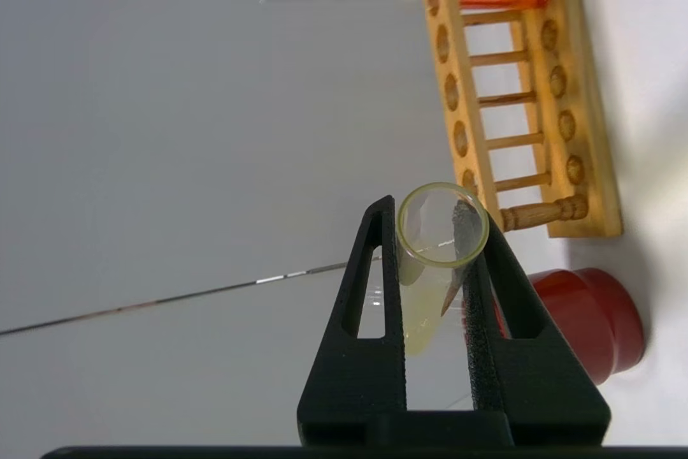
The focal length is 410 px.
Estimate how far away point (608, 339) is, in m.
0.24
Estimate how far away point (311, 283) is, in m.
0.43
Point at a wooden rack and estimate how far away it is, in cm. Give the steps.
Position in the image: (551, 55)
Edge pixels: (447, 131), (600, 103)
Apparent span = √((600 - 447)² + (131 - 103)²) = 156 px
Real span ≈ 9.4 cm
Distance = focal length × real span / apparent span = 410 × 9.4 / 156 = 24.7 cm
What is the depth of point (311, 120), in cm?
43.1
